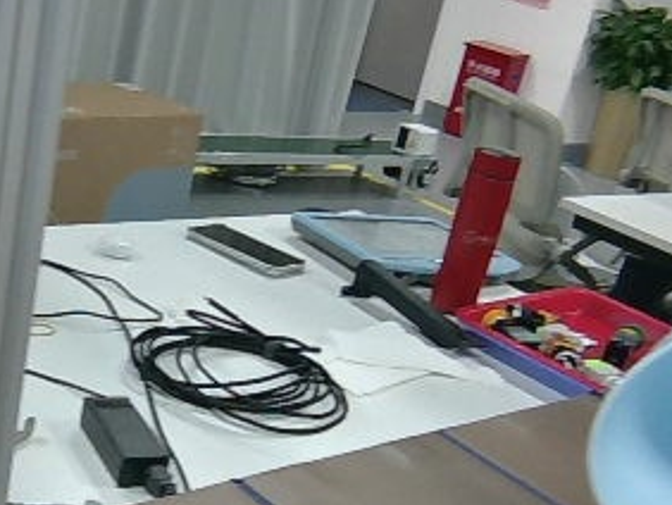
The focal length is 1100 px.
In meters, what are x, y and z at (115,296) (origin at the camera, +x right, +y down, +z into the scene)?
(-0.259, 0.051, 1.282)

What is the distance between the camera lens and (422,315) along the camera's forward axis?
55.43 inches

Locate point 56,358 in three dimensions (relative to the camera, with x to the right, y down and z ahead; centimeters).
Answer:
(-28.2, 10.6, 108.9)

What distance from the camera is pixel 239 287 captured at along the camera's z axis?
4.616ft

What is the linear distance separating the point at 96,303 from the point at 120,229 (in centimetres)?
27.9

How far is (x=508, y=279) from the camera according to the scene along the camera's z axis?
1.648 meters

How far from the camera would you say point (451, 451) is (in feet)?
3.116

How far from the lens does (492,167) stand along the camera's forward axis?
1.455m

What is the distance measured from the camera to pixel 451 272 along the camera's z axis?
4.912 ft

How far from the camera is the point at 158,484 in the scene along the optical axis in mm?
890

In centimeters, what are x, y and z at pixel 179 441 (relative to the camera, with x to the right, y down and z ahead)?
(-14.2, 17.4, 99.9)

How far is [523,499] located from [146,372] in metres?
0.396

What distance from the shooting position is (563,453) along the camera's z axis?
1.003 meters

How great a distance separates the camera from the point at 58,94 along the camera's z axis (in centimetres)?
54.2
